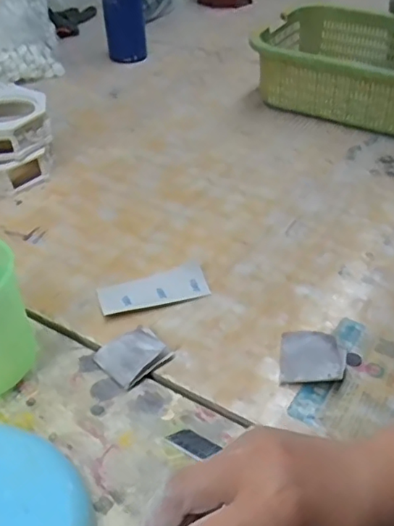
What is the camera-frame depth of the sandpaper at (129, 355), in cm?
45.5
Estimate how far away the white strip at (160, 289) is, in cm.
51.8
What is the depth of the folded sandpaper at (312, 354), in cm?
45.2
